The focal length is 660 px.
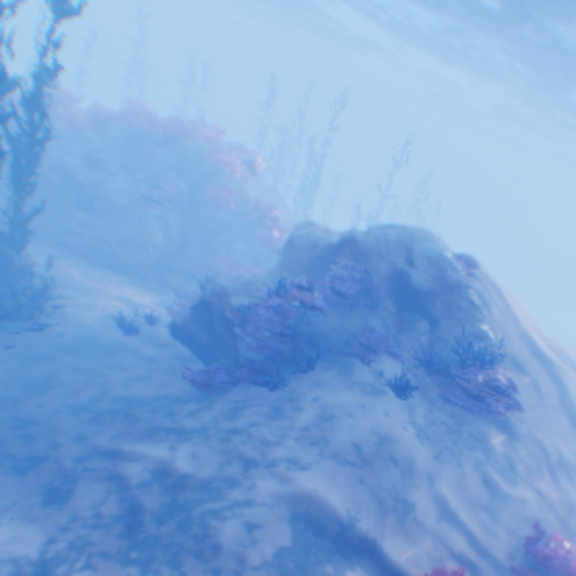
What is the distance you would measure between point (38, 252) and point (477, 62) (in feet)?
90.8

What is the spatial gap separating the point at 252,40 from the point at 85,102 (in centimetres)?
1932

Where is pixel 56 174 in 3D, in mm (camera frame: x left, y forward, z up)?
(6724, 22930, 3066)

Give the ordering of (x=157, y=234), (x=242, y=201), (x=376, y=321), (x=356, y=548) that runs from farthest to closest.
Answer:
(x=242, y=201) → (x=157, y=234) → (x=376, y=321) → (x=356, y=548)

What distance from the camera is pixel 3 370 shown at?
1248cm

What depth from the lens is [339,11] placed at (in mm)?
43069

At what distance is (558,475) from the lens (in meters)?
11.2

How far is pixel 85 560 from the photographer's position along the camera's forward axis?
8360 mm

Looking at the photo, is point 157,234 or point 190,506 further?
point 157,234

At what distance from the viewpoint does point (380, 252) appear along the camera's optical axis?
12946 mm

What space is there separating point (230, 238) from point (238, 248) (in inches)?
22.4

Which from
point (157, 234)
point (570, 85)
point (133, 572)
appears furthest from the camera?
point (570, 85)

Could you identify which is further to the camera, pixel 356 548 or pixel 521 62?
pixel 521 62

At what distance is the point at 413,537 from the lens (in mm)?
8956

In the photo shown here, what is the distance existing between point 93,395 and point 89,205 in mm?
10939

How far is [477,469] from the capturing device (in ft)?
34.1

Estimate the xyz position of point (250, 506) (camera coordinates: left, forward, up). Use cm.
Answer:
(51, 890, -303)

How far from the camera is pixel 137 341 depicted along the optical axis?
1519 centimetres

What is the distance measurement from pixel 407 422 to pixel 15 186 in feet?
32.8

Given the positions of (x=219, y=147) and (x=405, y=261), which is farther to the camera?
(x=219, y=147)

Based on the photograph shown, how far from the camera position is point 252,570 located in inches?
314

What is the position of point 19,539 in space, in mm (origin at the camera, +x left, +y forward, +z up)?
(3397, 8737, -3293)

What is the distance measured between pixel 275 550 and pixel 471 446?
13.6 feet
